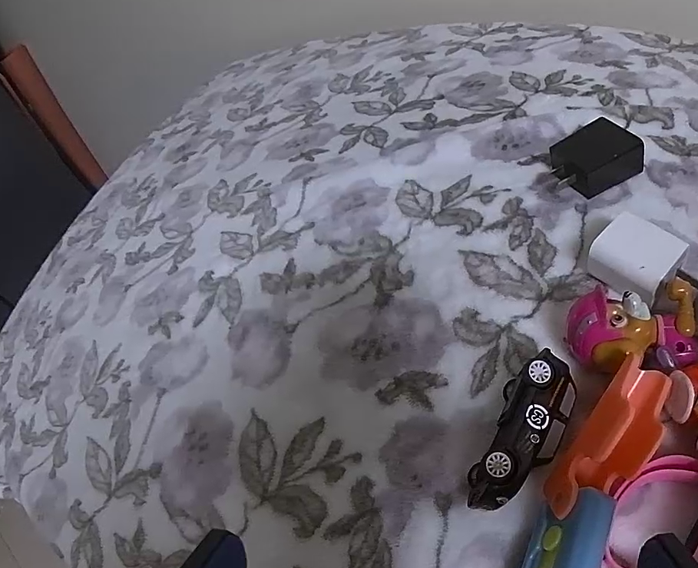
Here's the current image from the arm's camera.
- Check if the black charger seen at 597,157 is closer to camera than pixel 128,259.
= Yep.
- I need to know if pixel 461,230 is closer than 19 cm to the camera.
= Nope.
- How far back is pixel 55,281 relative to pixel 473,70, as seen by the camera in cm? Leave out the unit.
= 7.4
